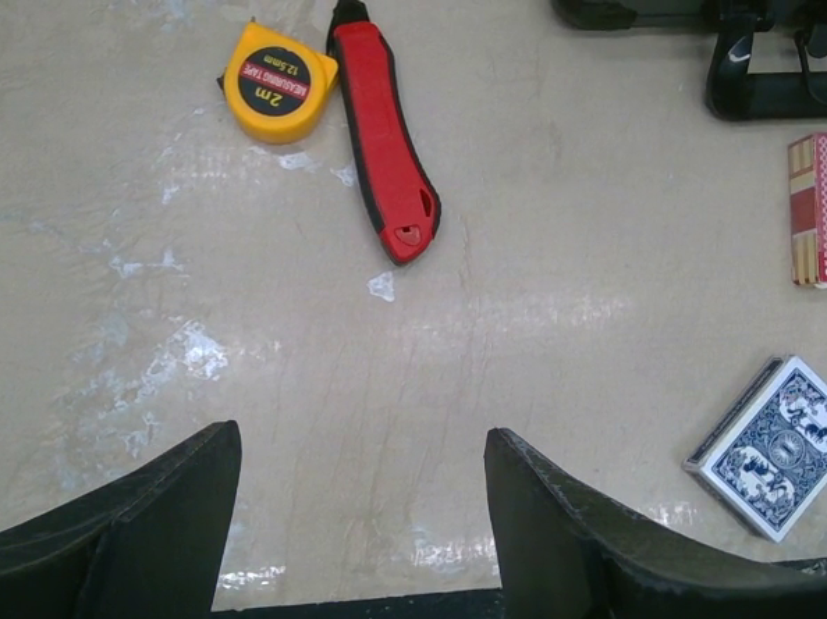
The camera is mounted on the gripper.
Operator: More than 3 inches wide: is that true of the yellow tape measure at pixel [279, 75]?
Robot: No.
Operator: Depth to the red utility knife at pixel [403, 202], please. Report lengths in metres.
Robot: 0.334 metres.
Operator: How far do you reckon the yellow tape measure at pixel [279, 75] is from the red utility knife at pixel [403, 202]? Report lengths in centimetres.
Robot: 9.8 centimetres.
